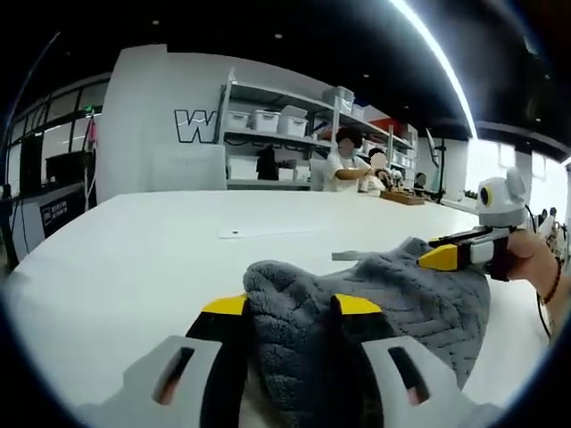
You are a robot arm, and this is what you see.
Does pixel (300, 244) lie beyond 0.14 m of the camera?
Yes.
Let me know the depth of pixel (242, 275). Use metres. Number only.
0.22
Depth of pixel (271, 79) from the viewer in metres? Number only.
2.34
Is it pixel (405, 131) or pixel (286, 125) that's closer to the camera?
pixel (286, 125)
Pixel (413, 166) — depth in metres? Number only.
3.62
